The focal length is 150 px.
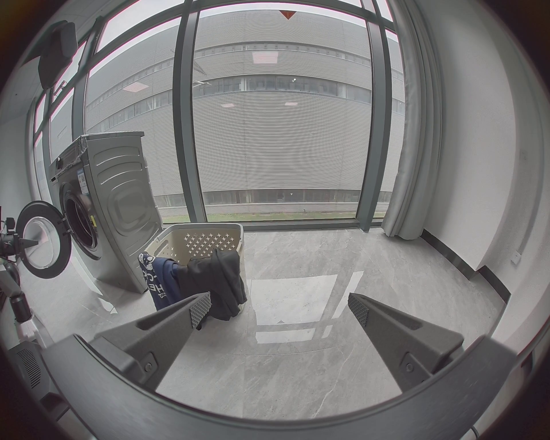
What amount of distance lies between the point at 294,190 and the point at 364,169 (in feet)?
2.162

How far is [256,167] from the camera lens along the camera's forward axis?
1.116 m

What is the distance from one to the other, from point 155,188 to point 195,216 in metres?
0.497

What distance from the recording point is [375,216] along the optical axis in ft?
4.220

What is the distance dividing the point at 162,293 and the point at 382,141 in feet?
5.175

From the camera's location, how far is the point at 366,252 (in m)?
0.987

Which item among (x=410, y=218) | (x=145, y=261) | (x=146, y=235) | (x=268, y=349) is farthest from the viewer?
(x=410, y=218)

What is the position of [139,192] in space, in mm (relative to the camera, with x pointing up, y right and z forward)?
(147, -748, 630)

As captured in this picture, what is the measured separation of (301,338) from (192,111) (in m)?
1.528

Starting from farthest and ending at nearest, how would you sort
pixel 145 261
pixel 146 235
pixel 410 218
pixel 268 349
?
1. pixel 410 218
2. pixel 146 235
3. pixel 268 349
4. pixel 145 261

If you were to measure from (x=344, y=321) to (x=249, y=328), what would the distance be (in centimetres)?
42.0

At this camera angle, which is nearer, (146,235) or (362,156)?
(146,235)

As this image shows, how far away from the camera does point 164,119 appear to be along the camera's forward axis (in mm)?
841

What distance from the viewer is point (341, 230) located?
1.283 m

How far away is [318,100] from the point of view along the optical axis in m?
0.903

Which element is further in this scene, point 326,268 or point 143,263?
point 326,268

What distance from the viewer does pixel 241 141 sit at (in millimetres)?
1017

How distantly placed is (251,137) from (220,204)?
1.979 ft

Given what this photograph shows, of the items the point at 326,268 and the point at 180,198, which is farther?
the point at 180,198

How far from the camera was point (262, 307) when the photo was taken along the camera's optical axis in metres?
0.642

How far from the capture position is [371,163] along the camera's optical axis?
3.510 feet

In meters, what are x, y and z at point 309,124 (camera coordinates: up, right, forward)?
(0.714, 0.253, 0.984)

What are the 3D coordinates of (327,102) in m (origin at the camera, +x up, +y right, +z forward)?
(0.882, 0.391, 0.910)
